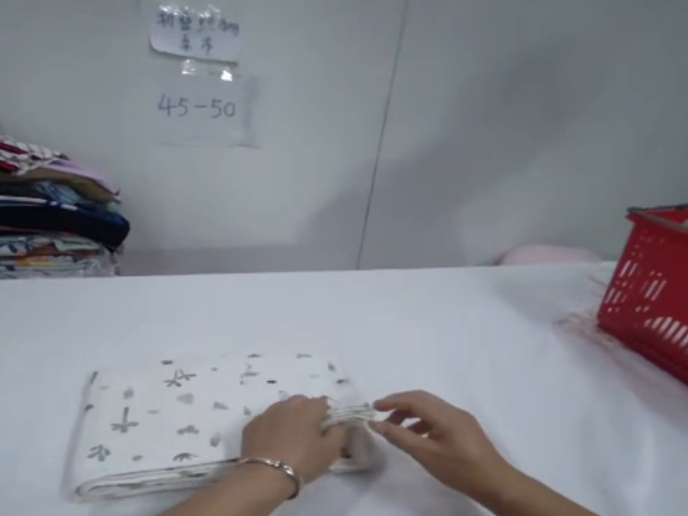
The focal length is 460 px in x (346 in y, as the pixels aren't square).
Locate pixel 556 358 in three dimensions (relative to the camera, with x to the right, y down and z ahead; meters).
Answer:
(0.316, 0.202, 0.718)

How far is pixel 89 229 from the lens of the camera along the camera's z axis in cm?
101.0

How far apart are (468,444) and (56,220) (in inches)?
39.36

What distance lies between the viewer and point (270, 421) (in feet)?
1.232

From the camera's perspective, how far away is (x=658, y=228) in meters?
0.733

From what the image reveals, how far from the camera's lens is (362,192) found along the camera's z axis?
5.306ft

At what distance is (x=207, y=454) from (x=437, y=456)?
0.685 ft

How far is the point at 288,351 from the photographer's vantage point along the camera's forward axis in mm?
594

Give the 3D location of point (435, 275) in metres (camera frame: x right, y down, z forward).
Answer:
(0.194, 0.056, 1.071)

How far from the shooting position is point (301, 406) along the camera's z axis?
0.395 meters

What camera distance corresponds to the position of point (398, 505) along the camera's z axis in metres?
0.388

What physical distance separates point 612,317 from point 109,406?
0.788 m

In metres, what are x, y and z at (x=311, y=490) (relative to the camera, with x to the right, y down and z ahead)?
(-0.027, 0.298, 0.392)

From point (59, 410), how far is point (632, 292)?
0.831 metres

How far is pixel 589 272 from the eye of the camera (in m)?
1.145

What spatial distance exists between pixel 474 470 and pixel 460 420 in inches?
2.13

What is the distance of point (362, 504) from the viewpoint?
1.252 feet
